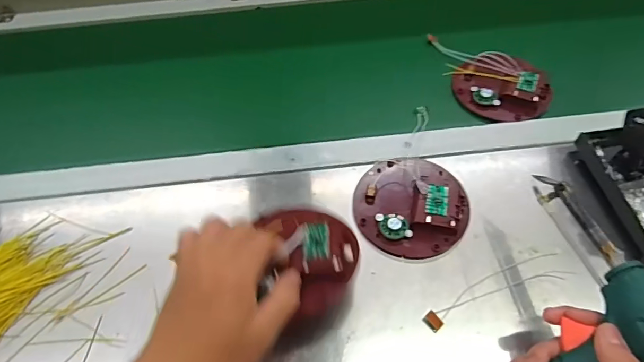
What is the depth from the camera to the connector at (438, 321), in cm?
40.2
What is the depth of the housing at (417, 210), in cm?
45.0
